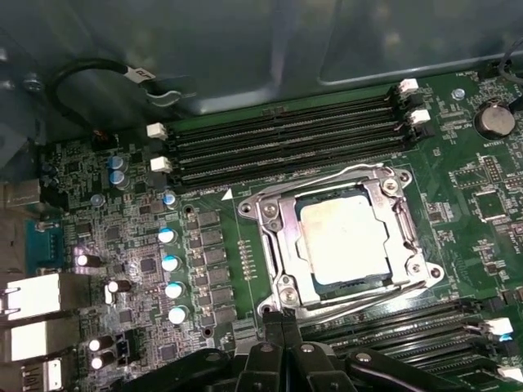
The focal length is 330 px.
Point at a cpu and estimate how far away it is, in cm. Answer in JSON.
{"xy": [343, 238], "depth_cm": 17.2}
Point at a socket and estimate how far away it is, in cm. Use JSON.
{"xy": [270, 246], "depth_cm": 17.5}
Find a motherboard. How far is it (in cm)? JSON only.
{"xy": [122, 269], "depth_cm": 17.3}
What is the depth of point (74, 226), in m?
0.18
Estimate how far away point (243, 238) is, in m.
0.18
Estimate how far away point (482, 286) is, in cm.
17.5
